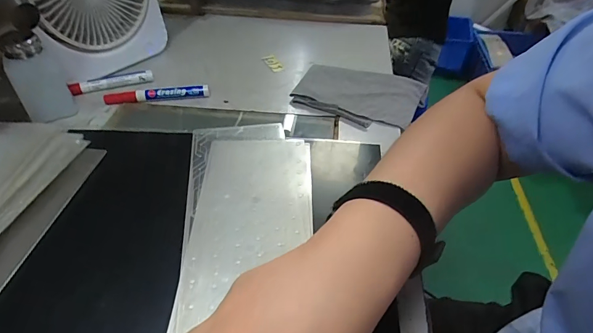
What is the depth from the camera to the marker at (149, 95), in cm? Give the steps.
Edge pixels: (103, 99), (209, 91)
True size across the view ~ 14.8 cm
Size in the image = sqrt((209 - 103)**2 + (99 - 91)**2) = 106 px
Focal length ~ 370 px
Distance from the camera = focal length * true size / size in the image = 370 * 14.8 / 106 = 51.7 cm
